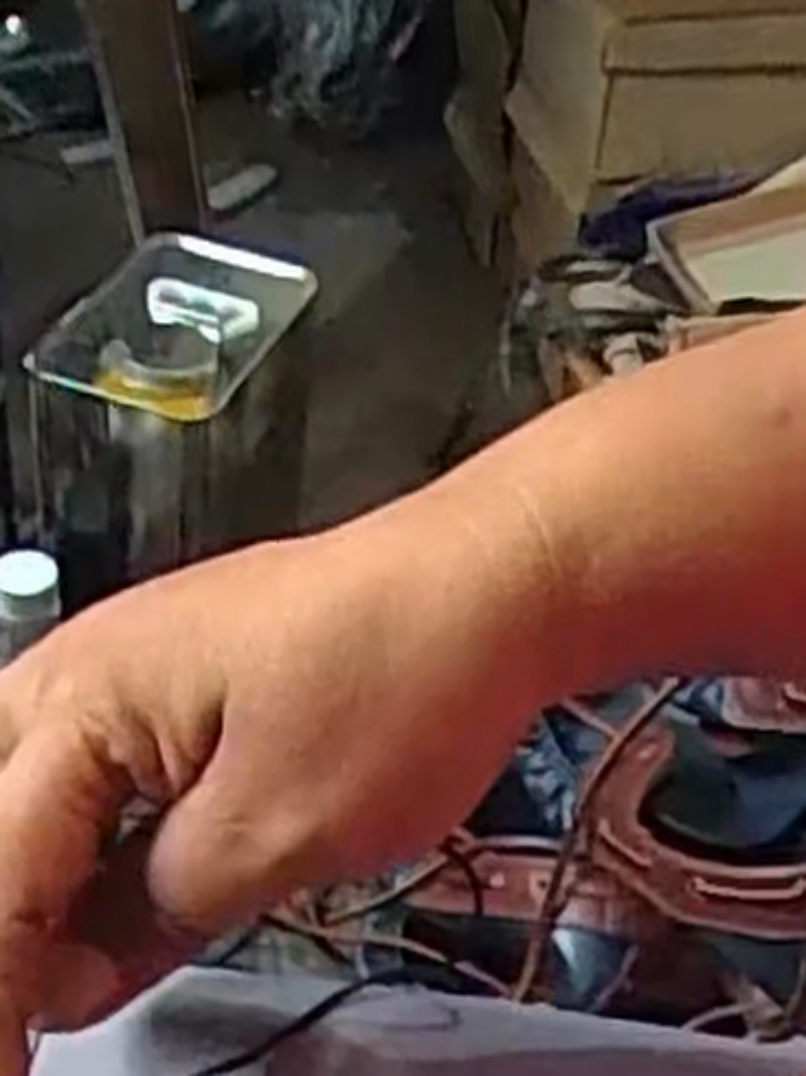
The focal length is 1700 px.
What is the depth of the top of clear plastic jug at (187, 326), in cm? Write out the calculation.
Edge pixels: (23, 364), (318, 282)
True size ~ 16.6 cm
Size in pixels = sqrt((318 - 23)**2 + (364 - 282)**2) = 306 px
Distance from the camera = focal length * true size / size in pixels = 1700 * 16.6 / 306 = 92.2 cm
